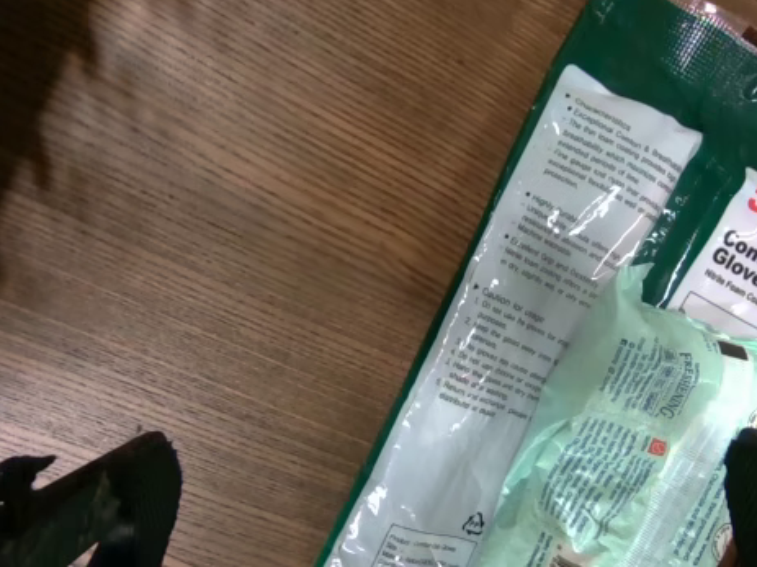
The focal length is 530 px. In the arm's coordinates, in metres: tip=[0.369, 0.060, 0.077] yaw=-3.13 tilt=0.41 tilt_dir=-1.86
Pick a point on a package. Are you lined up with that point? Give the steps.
Package: pixel (656, 71)
Where the gripper would land: (421, 355)
Error right in the picture ≈ 0.079 m
Error up in the picture ≈ 0.098 m
Picture right, in the arm's axes = (cos(yaw), sin(yaw)) = (cos(-3.13), sin(-3.13)) = (-1.000, -0.012)
Picture up, in the arm's axes = (-sin(yaw), cos(yaw)) = (0.012, -1.000)
Move = error right × picture right + error up × picture up = 0.079 × (-1.000, -0.012) + 0.098 × (0.012, -1.000) = (-0.078, -0.099) m
Goal = tip + move = (0.369, 0.060) + (-0.078, -0.099) = (0.291, -0.039) m
Distance to move = √((-0.078)² + (-0.099)²) = 0.126 m
Lined up (within 0.02 m)? 0.126 ≥ 0.02, so no
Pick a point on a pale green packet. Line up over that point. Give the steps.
Pale green packet: pixel (659, 386)
Where the gripper would land: (421, 355)
Error right in the picture ≈ 0.065 m
Error up in the picture ≈ -0.001 m
Picture right, in the arm's axes = (cos(yaw), sin(yaw)) = (cos(-3.13), sin(-3.13)) = (-1.000, -0.012)
Picture up, in the arm's axes = (-sin(yaw), cos(yaw)) = (0.012, -1.000)
Move = error right × picture right + error up × picture up = 0.065 × (-1.000, -0.012) + (-0.001) × (0.012, -1.000) = (-0.065, 0.000) m
Goal = tip + move = (0.369, 0.060) + (-0.065, 0.000) = (0.304, 0.060) m
Distance to move = √((-0.065)² + 0.000²) = 0.065 m
Already lined up (within 0.02 m)? 0.065 ≥ 0.02, so no
